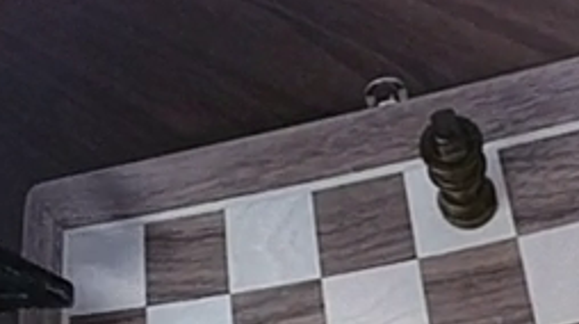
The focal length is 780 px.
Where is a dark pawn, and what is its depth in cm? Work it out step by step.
Location: (452, 151)
Endpoints: (431, 178), (485, 159)
Span in the image = sqrt((485 - 431)^2 + (178 - 159)^2) = 57 px
Actual span ≈ 1.5 cm
Distance from the camera = focal length * actual span / span in the image = 780 * 1.5 / 57 = 20.5 cm
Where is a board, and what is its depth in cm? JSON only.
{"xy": [281, 288], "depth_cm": 23.3}
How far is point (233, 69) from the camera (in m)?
0.31
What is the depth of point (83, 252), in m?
0.26
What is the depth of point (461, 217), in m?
0.23
